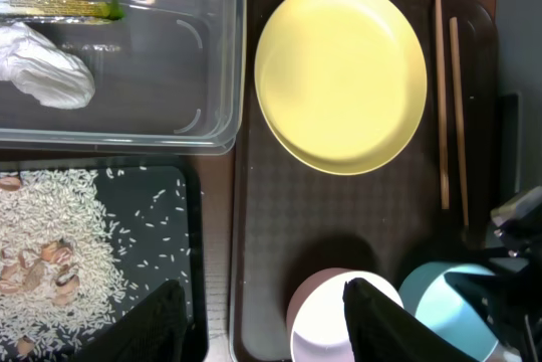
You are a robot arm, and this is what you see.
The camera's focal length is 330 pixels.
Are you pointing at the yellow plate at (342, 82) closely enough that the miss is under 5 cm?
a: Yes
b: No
b: No
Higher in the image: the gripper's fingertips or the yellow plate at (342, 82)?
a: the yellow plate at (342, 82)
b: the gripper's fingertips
a: the yellow plate at (342, 82)
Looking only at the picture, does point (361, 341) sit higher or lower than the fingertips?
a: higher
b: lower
b: lower
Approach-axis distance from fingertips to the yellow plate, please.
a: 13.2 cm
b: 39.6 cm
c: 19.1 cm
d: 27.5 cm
d: 27.5 cm
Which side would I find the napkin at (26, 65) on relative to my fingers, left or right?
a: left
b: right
a: left
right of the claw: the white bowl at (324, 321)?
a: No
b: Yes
b: Yes
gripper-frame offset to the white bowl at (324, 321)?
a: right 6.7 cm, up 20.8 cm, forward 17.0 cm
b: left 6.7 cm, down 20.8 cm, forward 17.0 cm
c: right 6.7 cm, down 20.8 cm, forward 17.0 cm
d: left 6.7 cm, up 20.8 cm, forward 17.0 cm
c: right 6.7 cm, down 20.8 cm, forward 17.0 cm
